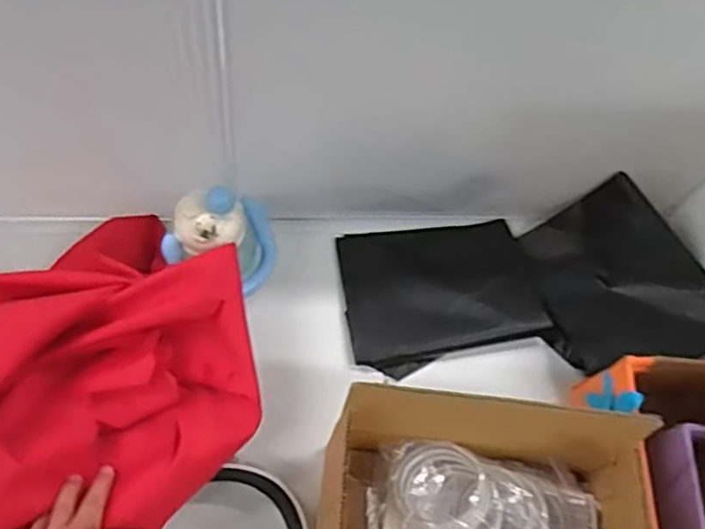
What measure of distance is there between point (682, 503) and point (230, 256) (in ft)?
1.70

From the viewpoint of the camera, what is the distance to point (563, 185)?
926 millimetres

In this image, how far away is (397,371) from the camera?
82.2 cm

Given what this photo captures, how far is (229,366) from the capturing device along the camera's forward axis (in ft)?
2.29

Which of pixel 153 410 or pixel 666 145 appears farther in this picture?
pixel 666 145

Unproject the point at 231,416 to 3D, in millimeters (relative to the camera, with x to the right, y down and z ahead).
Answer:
(-124, 156, 689)

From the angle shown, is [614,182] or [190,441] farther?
[614,182]

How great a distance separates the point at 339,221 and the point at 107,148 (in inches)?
16.02

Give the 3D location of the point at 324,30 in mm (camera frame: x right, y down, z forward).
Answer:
(-33, -266, 771)

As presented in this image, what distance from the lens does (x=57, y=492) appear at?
64.8 cm

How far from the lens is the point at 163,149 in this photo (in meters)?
1.03

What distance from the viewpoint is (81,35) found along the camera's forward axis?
899mm

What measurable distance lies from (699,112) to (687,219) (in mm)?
129

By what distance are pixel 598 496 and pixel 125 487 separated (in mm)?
481

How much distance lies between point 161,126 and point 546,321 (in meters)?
0.61

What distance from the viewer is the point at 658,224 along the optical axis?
822mm

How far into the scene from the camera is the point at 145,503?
0.64 meters

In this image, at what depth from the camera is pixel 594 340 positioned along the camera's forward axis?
2.757ft

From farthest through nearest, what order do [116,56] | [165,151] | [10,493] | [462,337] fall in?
1. [165,151]
2. [116,56]
3. [462,337]
4. [10,493]

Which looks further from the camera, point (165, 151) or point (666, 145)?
point (165, 151)

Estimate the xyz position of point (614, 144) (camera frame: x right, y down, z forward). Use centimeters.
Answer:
(33.1, -15.3, 89.5)

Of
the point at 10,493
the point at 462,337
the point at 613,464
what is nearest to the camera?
the point at 10,493

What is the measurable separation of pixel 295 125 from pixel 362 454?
0.39 metres
